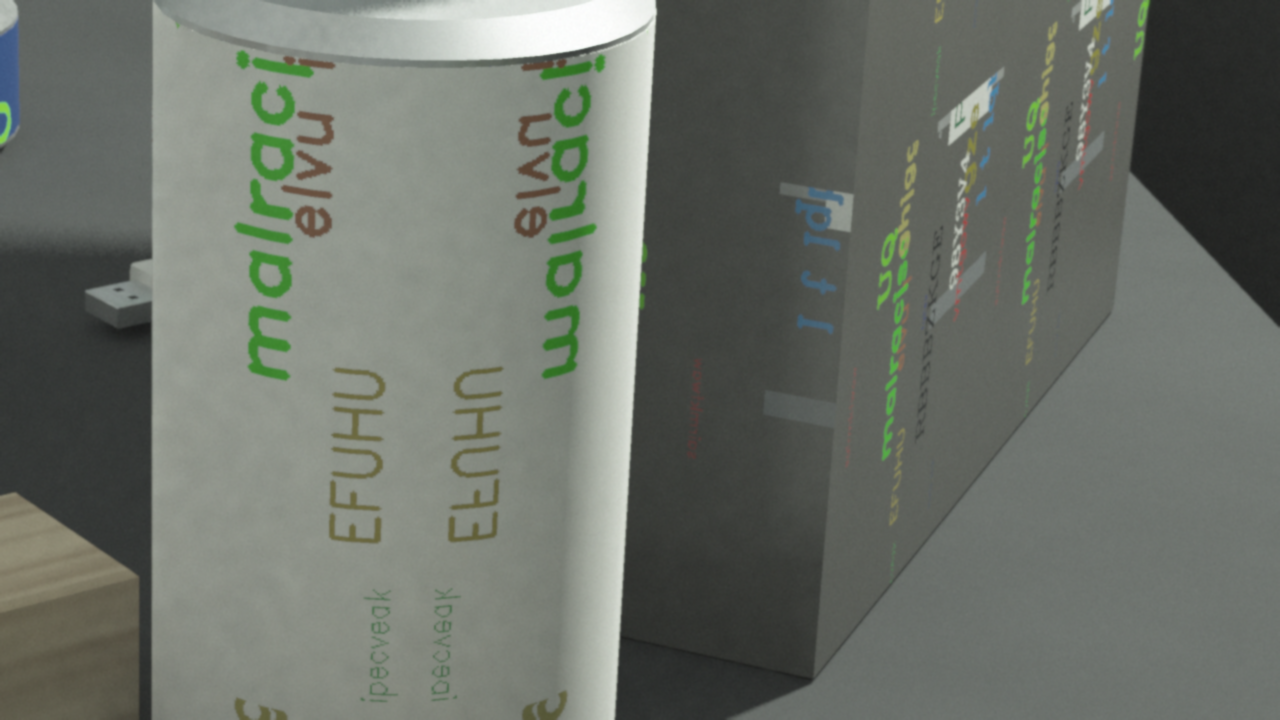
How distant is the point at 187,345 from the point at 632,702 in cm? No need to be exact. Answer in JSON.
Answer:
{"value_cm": 11}
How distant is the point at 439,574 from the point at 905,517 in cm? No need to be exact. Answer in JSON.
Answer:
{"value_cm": 14}
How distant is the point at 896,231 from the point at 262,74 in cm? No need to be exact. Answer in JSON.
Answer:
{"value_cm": 14}
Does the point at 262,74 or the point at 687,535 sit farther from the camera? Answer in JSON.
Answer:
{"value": "point at 687,535"}
